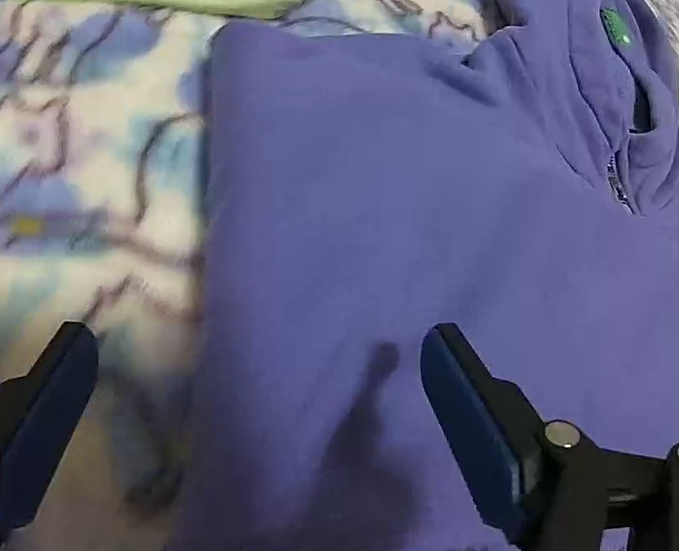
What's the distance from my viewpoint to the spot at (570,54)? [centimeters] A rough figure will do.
28 centimeters, roughly.
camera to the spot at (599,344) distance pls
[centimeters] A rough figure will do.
Depth: 20 centimeters.
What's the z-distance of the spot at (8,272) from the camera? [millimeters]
It's 137 millimeters away.
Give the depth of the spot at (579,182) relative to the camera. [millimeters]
I'd say 228 millimeters.
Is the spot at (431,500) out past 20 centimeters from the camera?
nope
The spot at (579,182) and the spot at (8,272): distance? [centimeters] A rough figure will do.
They're about 25 centimeters apart.
